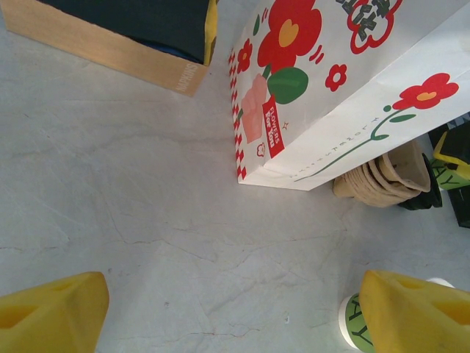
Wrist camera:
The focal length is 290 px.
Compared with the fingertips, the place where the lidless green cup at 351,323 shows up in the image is lower.
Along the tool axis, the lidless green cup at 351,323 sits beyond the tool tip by 153 mm.
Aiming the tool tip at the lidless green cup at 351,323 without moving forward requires 138 mm right and 222 mm down.
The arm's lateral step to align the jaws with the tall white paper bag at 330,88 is 79 mm right.
